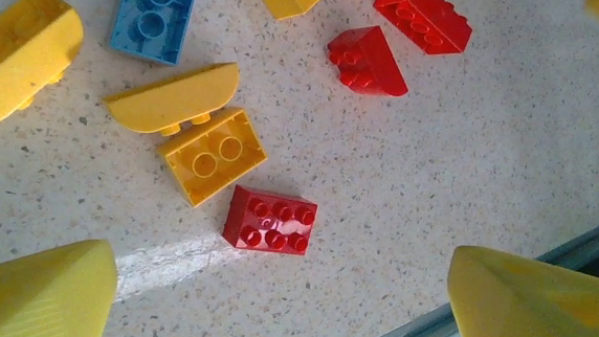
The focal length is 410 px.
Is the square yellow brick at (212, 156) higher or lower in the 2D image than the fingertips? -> higher
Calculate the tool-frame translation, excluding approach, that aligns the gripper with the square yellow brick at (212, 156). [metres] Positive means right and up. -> [-0.036, -0.040]
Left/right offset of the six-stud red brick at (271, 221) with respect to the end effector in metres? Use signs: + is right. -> -0.005
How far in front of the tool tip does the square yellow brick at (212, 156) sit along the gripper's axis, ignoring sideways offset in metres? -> 0.108
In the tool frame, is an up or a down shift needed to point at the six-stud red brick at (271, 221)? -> down
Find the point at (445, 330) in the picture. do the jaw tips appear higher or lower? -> higher
